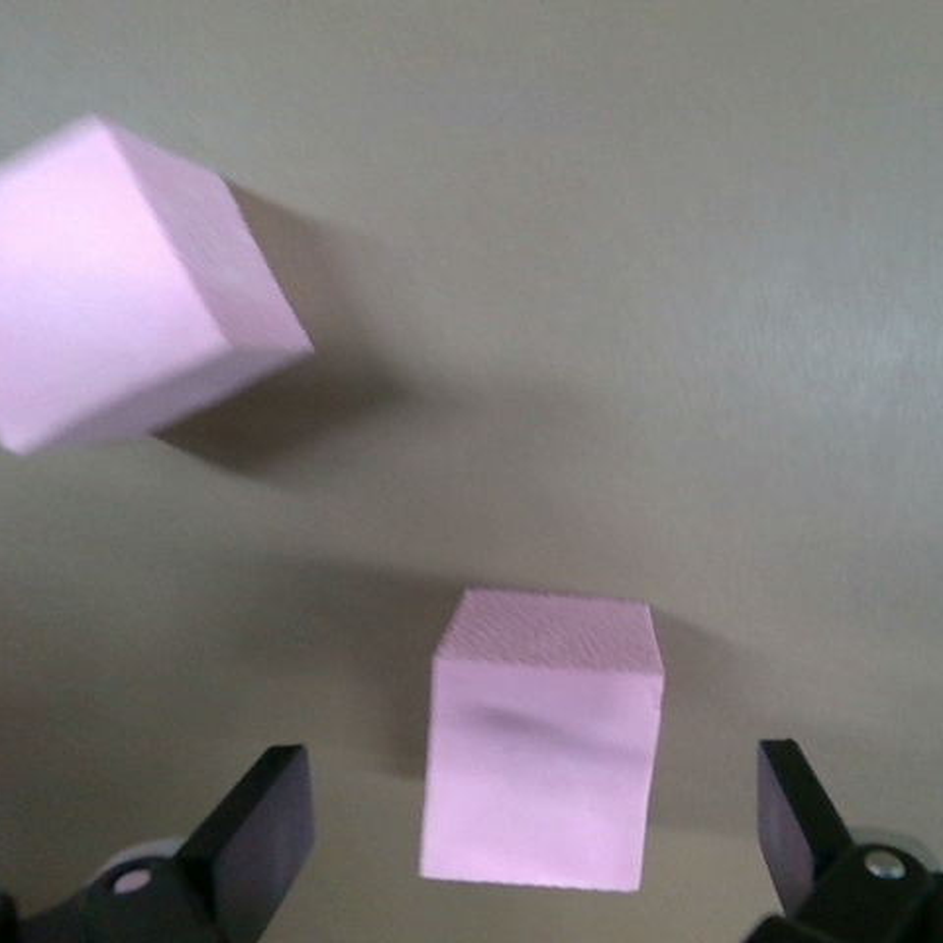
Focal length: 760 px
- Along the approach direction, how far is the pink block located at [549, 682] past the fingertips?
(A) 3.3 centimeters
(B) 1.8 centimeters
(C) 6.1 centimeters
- A
